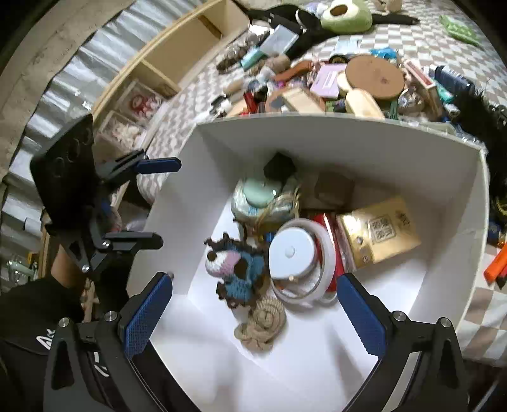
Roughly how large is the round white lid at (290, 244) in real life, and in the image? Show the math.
Real size ≈ 5.0 cm
Opposite edges: (289, 227), (294, 276)
Size in the image = √((294 − 289)² + (276 − 227)²) = 49 px
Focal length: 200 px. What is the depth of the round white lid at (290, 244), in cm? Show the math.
Distance from the camera = focal length × real size / size in the image = 200 × 5.0 / 49 = 20.4 cm
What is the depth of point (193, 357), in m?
0.173
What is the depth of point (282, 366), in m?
0.178
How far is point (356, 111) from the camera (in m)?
0.197
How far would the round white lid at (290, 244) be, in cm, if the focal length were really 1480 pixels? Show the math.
Distance from the camera = focal length × real size / size in the image = 1480 × 5.0 / 49 = 151.0 cm
